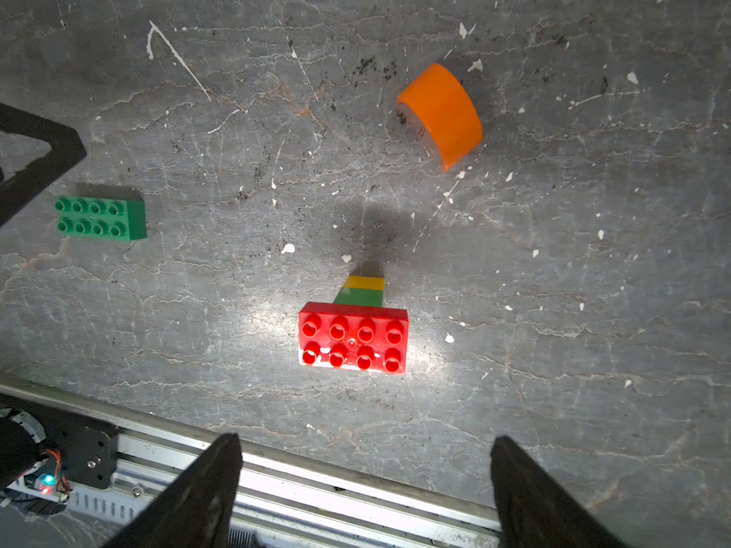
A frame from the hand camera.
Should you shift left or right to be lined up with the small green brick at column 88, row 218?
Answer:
left
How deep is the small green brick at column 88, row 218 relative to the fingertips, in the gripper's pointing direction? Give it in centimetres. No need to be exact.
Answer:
19
